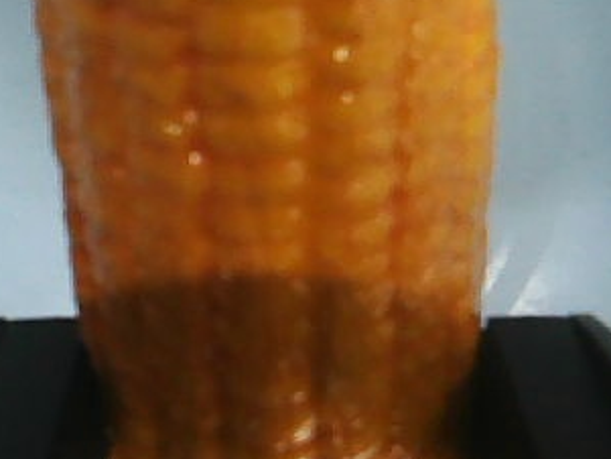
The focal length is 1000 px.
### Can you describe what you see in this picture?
A close-up of an orange-yellow ear of corn fills the middle of the view, with dark gripper parts at the lower left and right and a pale surface behind.

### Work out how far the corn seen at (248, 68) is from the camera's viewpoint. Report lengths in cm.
8.3 centimeters.

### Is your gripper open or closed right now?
Open, fingers apart

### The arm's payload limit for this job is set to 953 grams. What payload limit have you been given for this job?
My payload limit for this job is 953 grams.

